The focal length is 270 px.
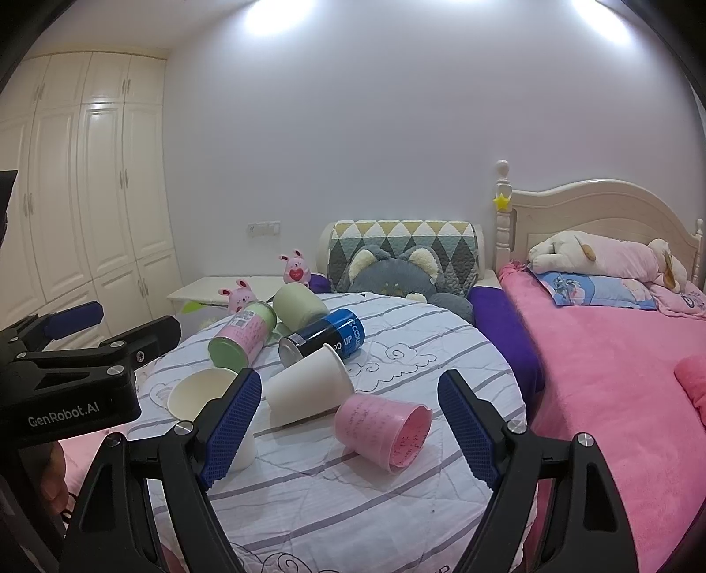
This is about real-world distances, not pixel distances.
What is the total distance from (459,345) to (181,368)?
1.444ft

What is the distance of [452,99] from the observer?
927mm

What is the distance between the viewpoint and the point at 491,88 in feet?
2.744

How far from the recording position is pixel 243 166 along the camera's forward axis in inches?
54.61

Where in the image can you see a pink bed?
(618,353)

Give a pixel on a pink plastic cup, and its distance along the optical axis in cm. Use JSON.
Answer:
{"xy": [383, 426], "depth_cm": 20.2}

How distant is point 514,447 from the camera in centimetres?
6.5

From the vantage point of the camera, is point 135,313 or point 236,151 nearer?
point 236,151

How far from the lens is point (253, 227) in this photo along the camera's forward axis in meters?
1.536

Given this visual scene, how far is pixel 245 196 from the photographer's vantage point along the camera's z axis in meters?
1.465

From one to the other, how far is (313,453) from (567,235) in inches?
49.22

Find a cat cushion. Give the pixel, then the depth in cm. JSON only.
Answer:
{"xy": [397, 273], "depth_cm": 101.7}

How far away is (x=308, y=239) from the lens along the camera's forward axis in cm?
145.7

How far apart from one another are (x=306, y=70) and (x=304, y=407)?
61.48 inches

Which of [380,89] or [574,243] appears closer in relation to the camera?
[574,243]

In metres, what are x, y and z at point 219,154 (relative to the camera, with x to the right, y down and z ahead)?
(-0.810, -0.926, 1.394)

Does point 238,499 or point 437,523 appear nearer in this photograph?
point 437,523

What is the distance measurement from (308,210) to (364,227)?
358mm

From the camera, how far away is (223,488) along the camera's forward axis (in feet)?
0.627

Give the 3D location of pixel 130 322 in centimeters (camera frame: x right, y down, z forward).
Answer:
(-156.8, 14.7, 149.1)
